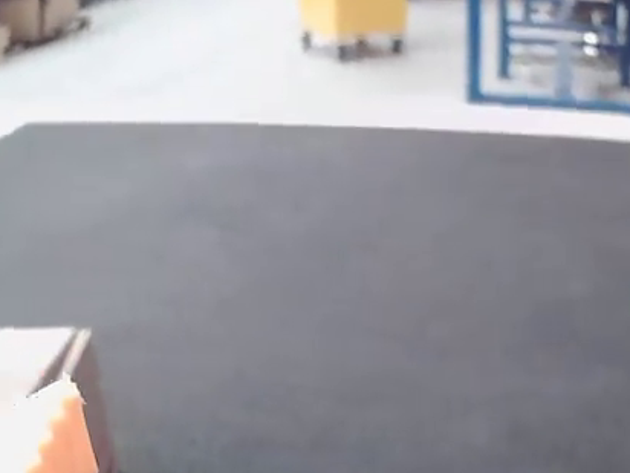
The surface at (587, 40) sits 4144 mm from the camera.
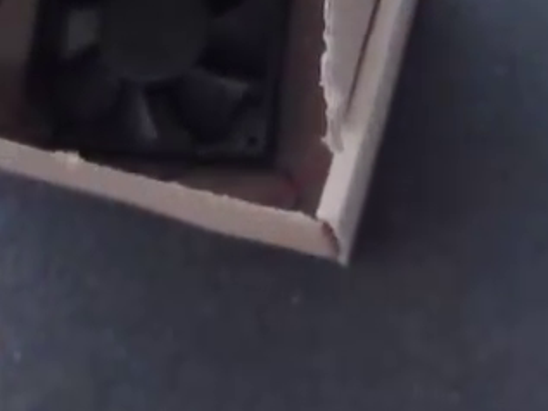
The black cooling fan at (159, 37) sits 338 mm from the camera.
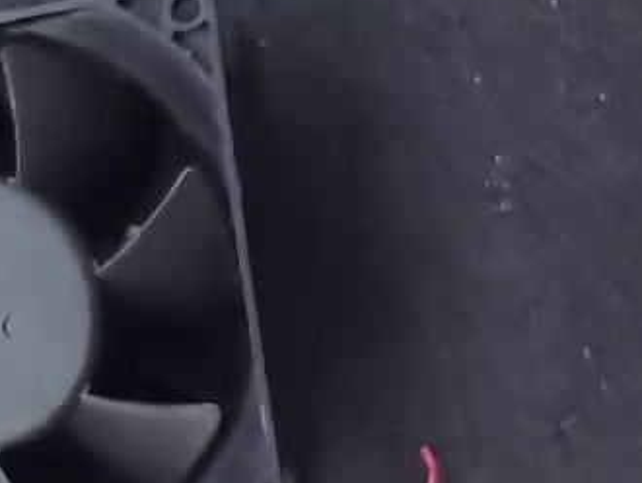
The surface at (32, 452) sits 168 mm from the camera.
